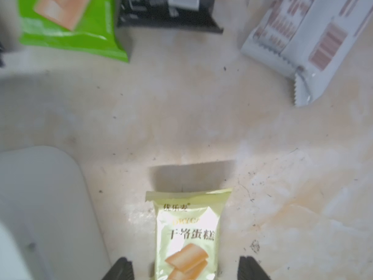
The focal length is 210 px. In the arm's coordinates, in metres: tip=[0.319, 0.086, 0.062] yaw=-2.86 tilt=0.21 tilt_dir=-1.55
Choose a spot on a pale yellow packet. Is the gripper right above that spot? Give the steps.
Pale yellow packet: pixel (188, 238)
Spot straight below the gripper: (185, 211)
Offset right in the image ≈ 0.002 m
Offset up in the image ≈ -0.019 m
Image right, in the arm's axes = (cos(yaw), sin(yaw)) = (cos(-2.86), sin(-2.86)) = (-0.961, -0.278)
Image up, in the arm's axes = (-sin(yaw), cos(yaw)) = (0.278, -0.961)
Move = offset right * image right + offset up * image up = 0.002 * (-0.961, -0.278) + (-0.019) * (0.278, -0.961) = (-0.007, 0.018) m
Goal = tip + move = (0.319, 0.086) + (-0.007, 0.018) = (0.312, 0.104) m
Length of the move = sqrt((-0.007)^2 + 0.018^2) = 0.019 m
Lined up (within 0.02 m)? 0.019 < 0.02, so yes
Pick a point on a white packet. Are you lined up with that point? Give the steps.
White packet: pixel (320, 11)
Spot straight below the gripper: (185, 211)
Offset right in the image ≈ 0.069 m
Offset up in the image ≈ 0.105 m
Image right, in the arm's axes = (cos(yaw), sin(yaw)) = (cos(-2.86), sin(-2.86)) = (-0.961, -0.278)
Image up, in the arm's axes = (-sin(yaw), cos(yaw)) = (0.278, -0.961)
Move = offset right * image right + offset up * image up = 0.069 * (-0.961, -0.278) + 0.105 * (0.278, -0.961) = (-0.037, -0.120) m
Goal = tip + move = (0.319, 0.086) + (-0.037, -0.120) = (0.282, -0.034) m
Length of the move = sqrt((-0.037)^2 + (-0.120)^2) = 0.126 m
Lined up (within 0.02 m)? 0.126 >= 0.02, so no
